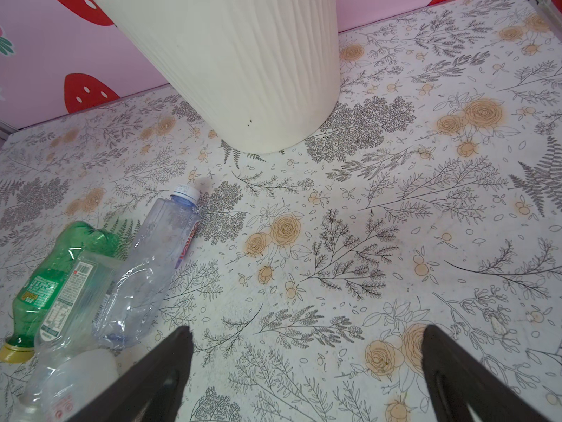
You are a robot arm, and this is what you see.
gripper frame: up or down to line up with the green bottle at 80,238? down
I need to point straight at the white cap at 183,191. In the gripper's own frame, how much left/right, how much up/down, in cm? left 15.9, then down 3.6
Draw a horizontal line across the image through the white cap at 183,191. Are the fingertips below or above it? below
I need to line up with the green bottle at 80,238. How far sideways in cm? left 29.1
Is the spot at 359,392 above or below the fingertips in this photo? below
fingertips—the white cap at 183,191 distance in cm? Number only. 27.8
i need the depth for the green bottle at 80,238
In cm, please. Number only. 30.6
